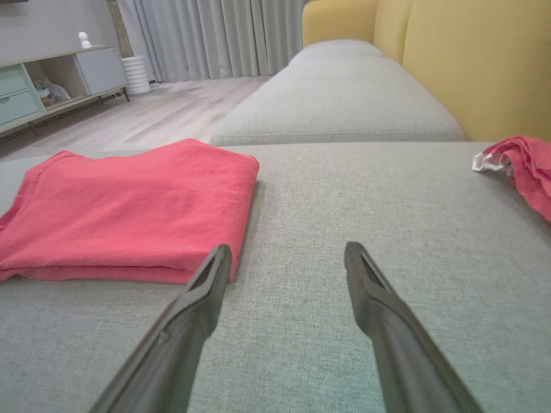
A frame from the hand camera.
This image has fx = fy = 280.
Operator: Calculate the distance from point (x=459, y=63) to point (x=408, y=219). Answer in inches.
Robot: 26.7 in
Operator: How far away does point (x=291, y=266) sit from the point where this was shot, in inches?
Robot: 7.6 in
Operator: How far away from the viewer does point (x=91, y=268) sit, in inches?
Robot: 8.0 in
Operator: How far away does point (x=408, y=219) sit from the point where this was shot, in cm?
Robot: 22.5 cm
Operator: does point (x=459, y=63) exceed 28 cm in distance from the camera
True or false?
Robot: true
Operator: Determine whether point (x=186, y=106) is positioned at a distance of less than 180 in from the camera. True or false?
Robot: true
